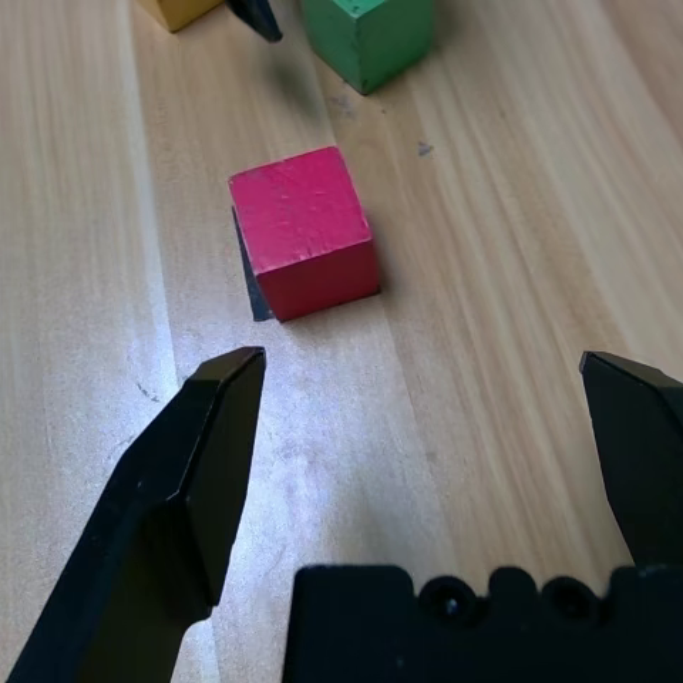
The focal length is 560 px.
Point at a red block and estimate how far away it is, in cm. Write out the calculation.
Position in the image: (303, 226)
Opposite edges: (279, 161), (323, 309)
Size in pixels = √((323 − 279)² + (309 − 161)²) = 154 px
Actual size ≈ 5.3 cm
Depth = focal length × actual size ÷ size in pixels = 560 × 5.3 ÷ 154 = 19.3 cm
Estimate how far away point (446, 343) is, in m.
0.204
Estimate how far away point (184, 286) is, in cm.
21.6
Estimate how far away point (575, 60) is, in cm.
25.1
